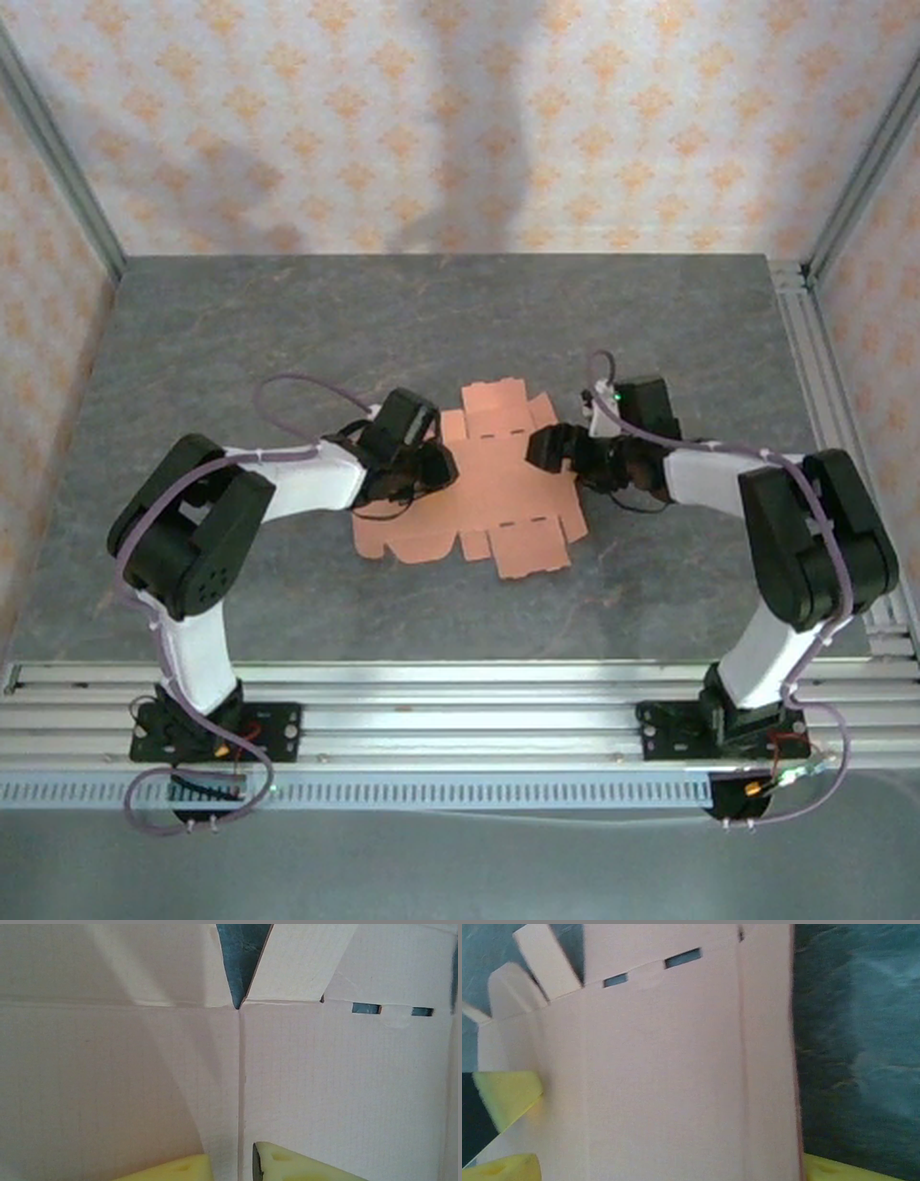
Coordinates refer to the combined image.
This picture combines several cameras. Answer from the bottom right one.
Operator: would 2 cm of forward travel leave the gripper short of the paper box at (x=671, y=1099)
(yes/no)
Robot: Yes.
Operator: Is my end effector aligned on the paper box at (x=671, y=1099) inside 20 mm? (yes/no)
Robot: Yes.
